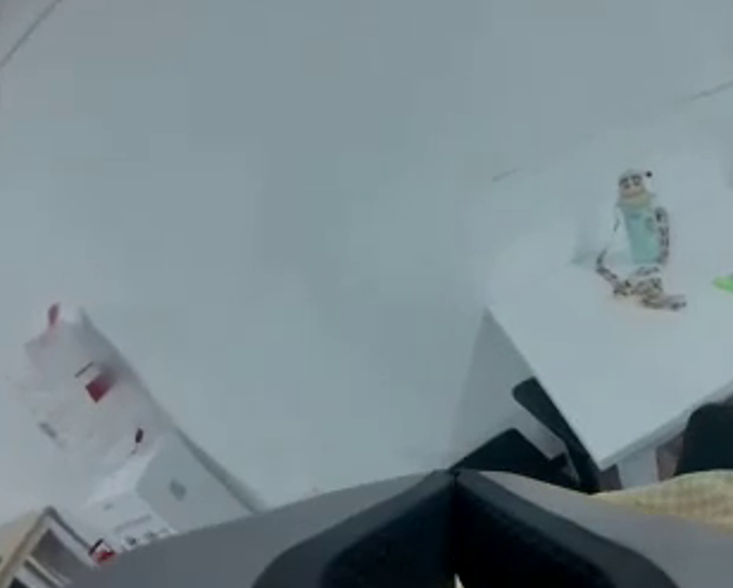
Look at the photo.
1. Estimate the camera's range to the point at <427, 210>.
Around 892 mm.
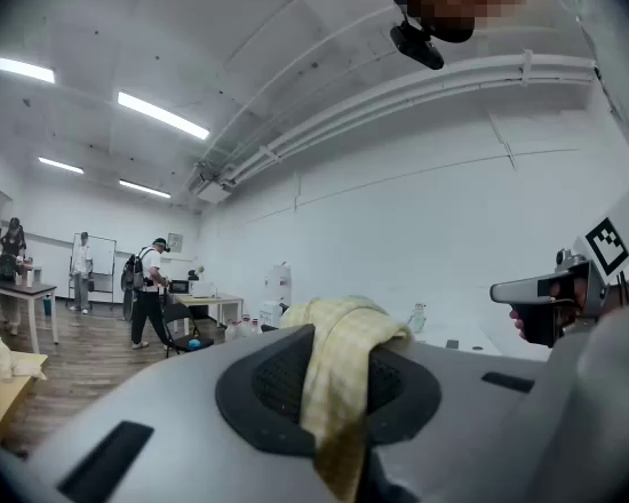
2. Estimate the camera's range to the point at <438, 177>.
Around 1283 mm.
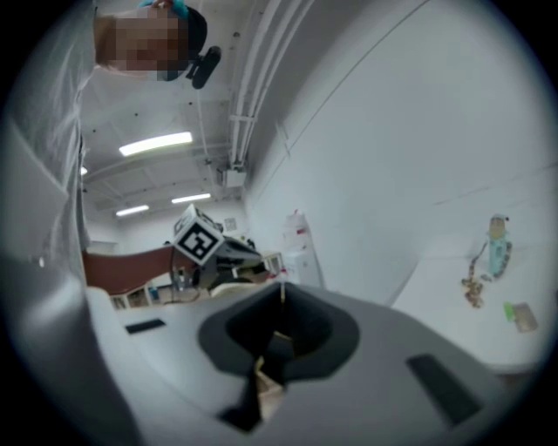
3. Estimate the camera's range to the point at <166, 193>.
Around 3682 mm.
